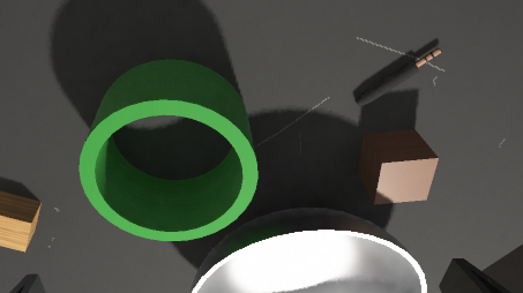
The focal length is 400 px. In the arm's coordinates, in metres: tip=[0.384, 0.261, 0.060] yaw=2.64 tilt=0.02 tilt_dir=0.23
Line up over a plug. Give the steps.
Plug: pixel (394, 79)
Spot straight below the gripper: (219, 60)
Gap right in the image ≈ 0.096 m
Gap up in the image ≈ -0.011 m
Image right, in the arm's axes = (cos(yaw), sin(yaw)) = (cos(2.64), sin(2.64)) = (-0.877, 0.481)
Image up, in the arm's axes = (-sin(yaw), cos(yaw)) = (-0.481, -0.877)
Move = gap right × image right + gap up × image up = 0.096 × (-0.877, 0.481) + (-0.011) × (-0.481, -0.877) = (-0.079, 0.056) m
New position = tip + move = (0.384, 0.261) + (-0.079, 0.056) = (0.305, 0.317) m
Length of the move = √((-0.079)² + 0.056²) = 0.097 m
Lined up before moving (within 0.02 m)? 0.097 ≥ 0.02, so no
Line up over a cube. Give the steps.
Cube: pixel (396, 166)
Spot straight below the gripper: (219, 60)
Gap right in the image ≈ 0.099 m
Gap up in the image ≈ -0.053 m
Image right, in the arm's axes = (cos(yaw), sin(yaw)) = (cos(2.64), sin(2.64)) = (-0.877, 0.481)
Image up, in the arm's axes = (-sin(yaw), cos(yaw)) = (-0.481, -0.877)
Move = gap right × image right + gap up × image up = 0.099 × (-0.877, 0.481) + (-0.053) × (-0.481, -0.877) = (-0.061, 0.094) m
New position = tip + move = (0.384, 0.261) + (-0.061, 0.094) = (0.323, 0.355) m
Length of the move = √((-0.061)² + 0.094²) = 0.112 m
Lined up before moving (within 0.02 m)? 0.112 ≥ 0.02, so no
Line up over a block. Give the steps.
Block: pixel (5, 219)
Spot straight below the gripper: (219, 60)
Gap right in the image ≈ -0.139 m
Gap up in the image ≈ -0.094 m
Image right, in the arm's axes = (cos(yaw), sin(yaw)) = (cos(2.64), sin(2.64)) = (-0.877, 0.481)
Image up, in the arm's axes = (-sin(yaw), cos(yaw)) = (-0.481, -0.877)
Move = gap right × image right + gap up × image up = -0.139 × (-0.877, 0.481) + (-0.094) × (-0.481, -0.877) = (0.167, 0.016) m
New position = tip + move = (0.384, 0.261) + (0.167, 0.016) = (0.551, 0.277) m
Length of the move = √(0.167² + 0.016²) = 0.168 m
Lined up before moving (within 0.02 m)? 0.168 ≥ 0.02, so no
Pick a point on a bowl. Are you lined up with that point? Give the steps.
Bowl: pixel (304, 291)
Spot straight below the gripper: (219, 60)
Gap right in the image ≈ 0.070 m
Gap up in the image ≈ -0.198 m
Image right, in the arm's axes = (cos(yaw), sin(yaw)) = (cos(2.64), sin(2.64)) = (-0.877, 0.481)
Image up, in the arm's axes = (-sin(yaw), cos(yaw)) = (-0.481, -0.877)
Move = gap right × image right + gap up × image up = 0.070 × (-0.877, 0.481) + (-0.198) × (-0.481, -0.877) = (0.034, 0.207) m
New position = tip + move = (0.384, 0.261) + (0.034, 0.207) = (0.418, 0.468) m
Length of the move = √(0.034² + 0.207²) = 0.210 m
Lined up (within 0.02 m)? 0.210 ≥ 0.02, so no
